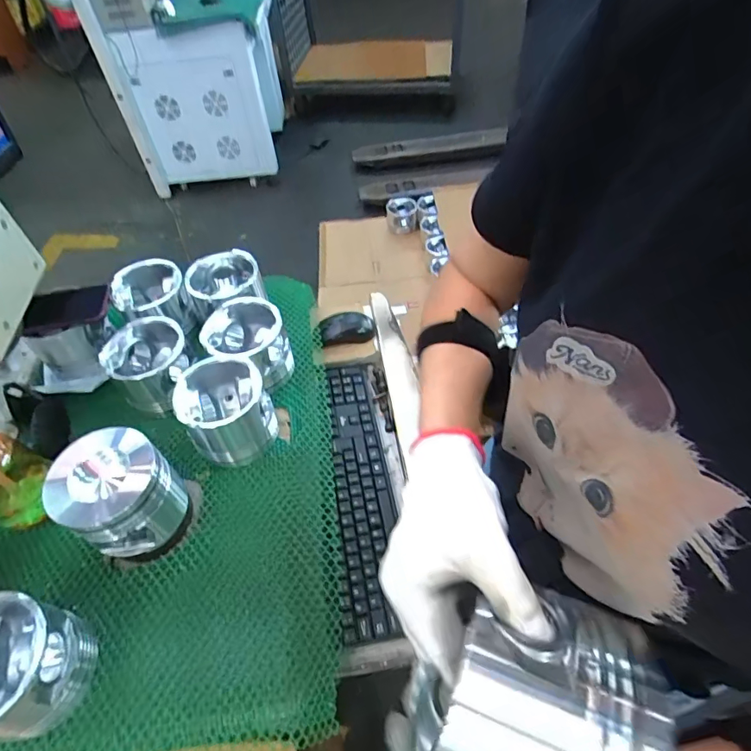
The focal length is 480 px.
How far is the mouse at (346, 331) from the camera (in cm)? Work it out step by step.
Endpoints: (317, 331), (375, 325)
Actual span ≈ 10.3 cm
Apparent span = √((375 − 317)² + (331 − 325)²) = 58 px
Distance = focal length × actual span / apparent span = 480 × 10.3 / 58 = 85.2 cm
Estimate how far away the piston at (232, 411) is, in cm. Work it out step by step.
Endpoints: (225, 358), (225, 466)
Actual span ≈ 14.4 cm
Apparent span = 466 − 358 = 108 px
Distance = focal length × actual span / apparent span = 480 × 14.4 / 108 = 64.0 cm
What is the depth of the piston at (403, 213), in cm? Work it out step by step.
Endpoints: (401, 197), (401, 235)
Actual span ≈ 14.3 cm
Apparent span = 235 − 197 = 38 px
Distance = focal length × actual span / apparent span = 480 × 14.3 / 38 = 180.6 cm
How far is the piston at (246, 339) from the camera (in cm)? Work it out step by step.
Endpoints: (206, 319), (293, 372)
Actual span ≈ 15.1 cm
Apparent span = √((293 − 206)² + (372 − 319)²) = 102 px
Distance = focal length × actual span / apparent span = 480 × 15.1 / 102 = 71.1 cm
